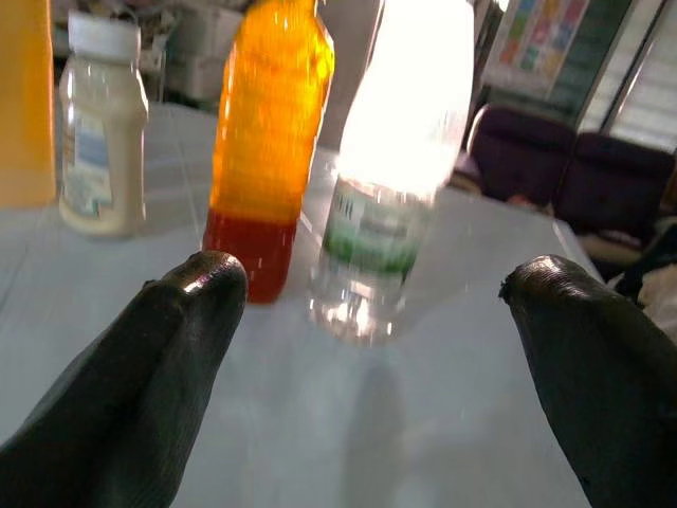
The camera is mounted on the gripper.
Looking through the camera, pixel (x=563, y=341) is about 0.078 m away.
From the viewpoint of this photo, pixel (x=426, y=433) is 0.208 m away.
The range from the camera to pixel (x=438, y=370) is 0.257 m.
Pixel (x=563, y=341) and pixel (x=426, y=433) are 0.148 m apart.
